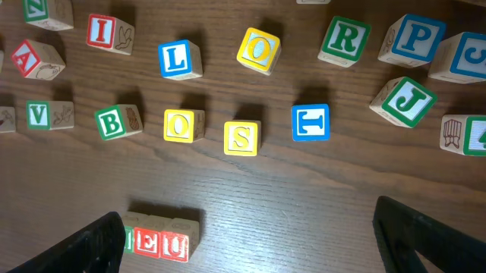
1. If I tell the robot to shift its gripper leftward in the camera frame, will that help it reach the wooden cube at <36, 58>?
yes
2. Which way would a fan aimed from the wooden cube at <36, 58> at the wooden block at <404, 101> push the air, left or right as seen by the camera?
right
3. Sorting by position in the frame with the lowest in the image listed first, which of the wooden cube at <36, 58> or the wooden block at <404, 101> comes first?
the wooden block
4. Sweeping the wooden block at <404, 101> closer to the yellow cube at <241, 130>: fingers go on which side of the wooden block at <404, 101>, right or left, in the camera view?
right
